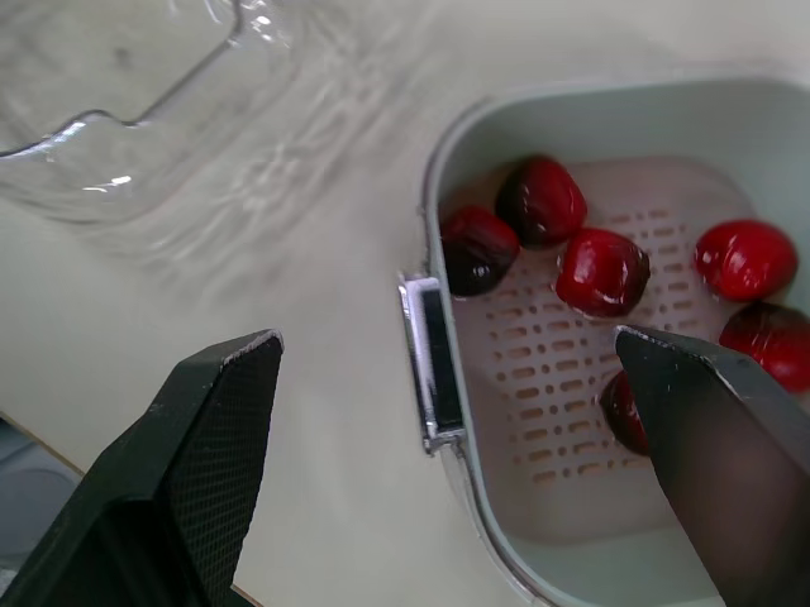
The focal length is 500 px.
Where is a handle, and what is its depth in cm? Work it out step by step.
Pixel: (423, 310)
Endpoints: (419, 278), (445, 445)
Apparent span = √((445 - 419)² + (445 - 278)²) = 169 px
Physical span ≈ 4.3 cm
Distance = focal length · physical span / apparent span = 500 · 4.3 / 169 = 12.7 cm
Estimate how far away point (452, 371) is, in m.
0.13
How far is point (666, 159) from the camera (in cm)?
19.1
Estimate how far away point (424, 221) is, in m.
0.14
